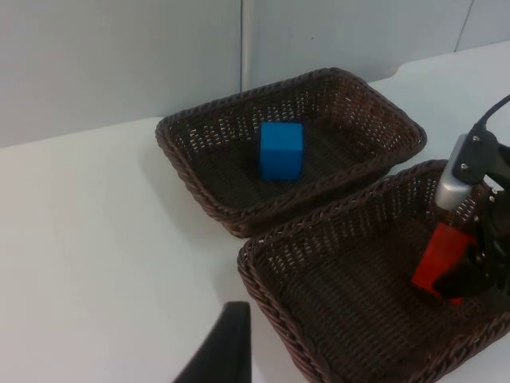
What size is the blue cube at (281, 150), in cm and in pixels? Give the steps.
Actual size ≈ 6.9 cm
Edges: (281, 122), (281, 179)
Size in the image = 179 − 122 = 57 px
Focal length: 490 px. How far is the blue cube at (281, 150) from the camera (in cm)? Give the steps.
Distance = focal length × actual size / size in the image = 490 × 6.9 / 57 = 59.3 cm
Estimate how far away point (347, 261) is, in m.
0.523
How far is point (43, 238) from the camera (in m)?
0.543
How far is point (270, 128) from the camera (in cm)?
57.9
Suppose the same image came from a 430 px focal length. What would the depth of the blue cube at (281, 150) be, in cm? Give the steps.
Distance = focal length × actual size / size in the image = 430 × 6.9 / 57 = 52.1 cm
